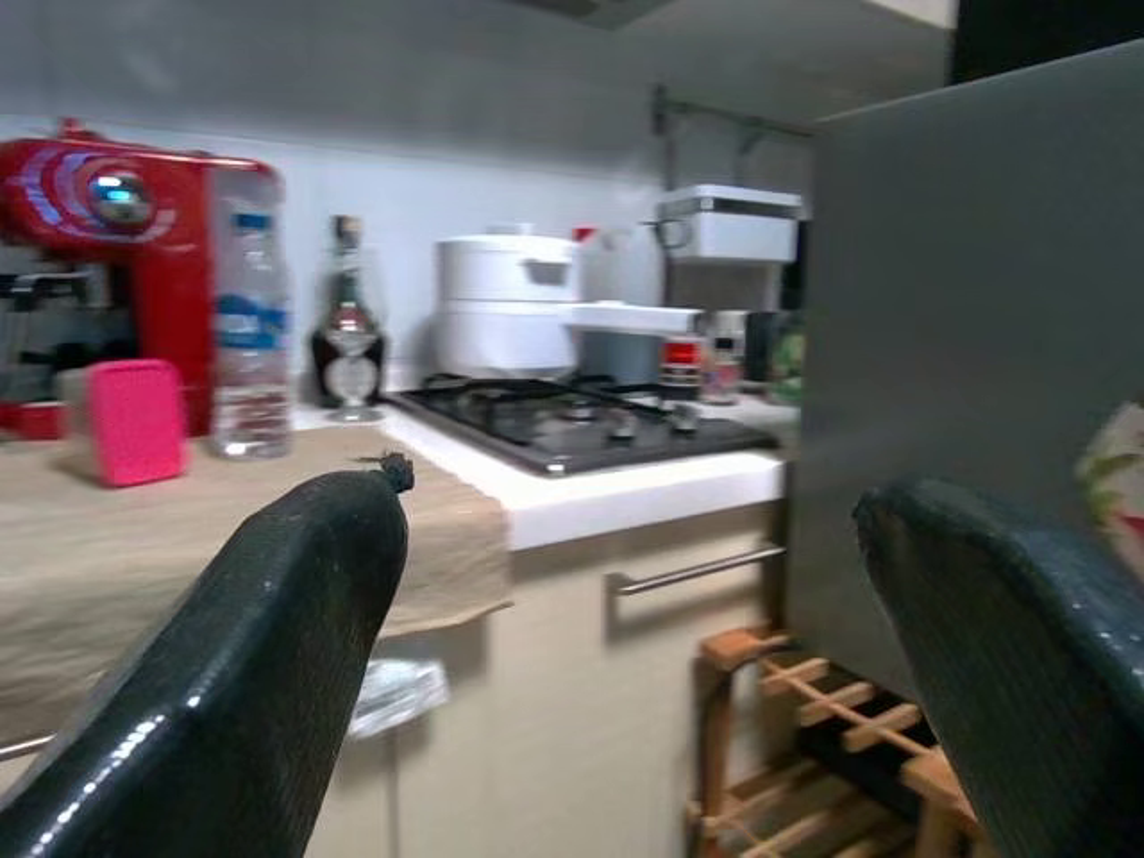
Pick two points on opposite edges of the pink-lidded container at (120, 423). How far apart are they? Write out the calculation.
Real size ≈ 8.3 cm
Edges: (66, 432), (184, 413)
Size in pixels = √((184 - 66)² + (432 - 413)²) = 120 px
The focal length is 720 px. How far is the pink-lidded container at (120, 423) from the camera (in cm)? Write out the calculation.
Distance = focal length × real size / size in pixels = 720 × 8.3 / 120 = 49.8 cm
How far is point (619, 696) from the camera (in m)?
0.636
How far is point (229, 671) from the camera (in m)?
0.057
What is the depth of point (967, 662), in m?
0.075
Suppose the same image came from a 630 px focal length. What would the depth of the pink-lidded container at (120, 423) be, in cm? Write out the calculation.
Distance = focal length × real size / size in pixels = 630 × 8.3 / 120 = 43.6 cm
